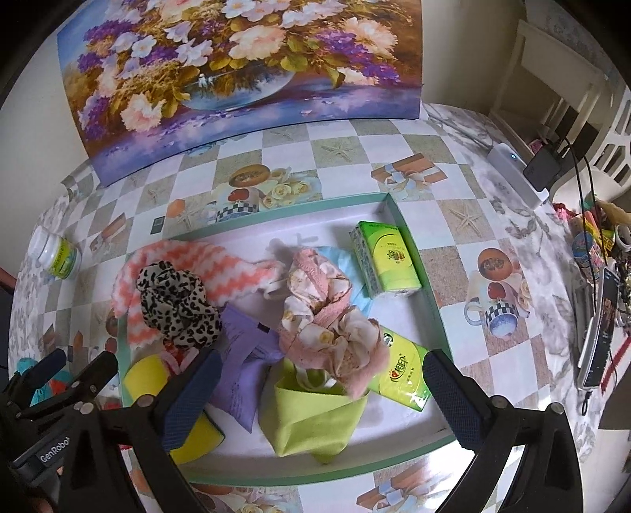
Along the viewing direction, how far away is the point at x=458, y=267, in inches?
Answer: Around 8.7 in.
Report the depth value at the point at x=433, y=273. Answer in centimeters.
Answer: Depth: 21.9 cm.
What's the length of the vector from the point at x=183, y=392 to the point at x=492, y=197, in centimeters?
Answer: I'd say 36.9 cm.
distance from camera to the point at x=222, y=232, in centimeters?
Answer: It's roughly 22.2 cm from the lens.
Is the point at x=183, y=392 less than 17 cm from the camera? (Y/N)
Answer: Y
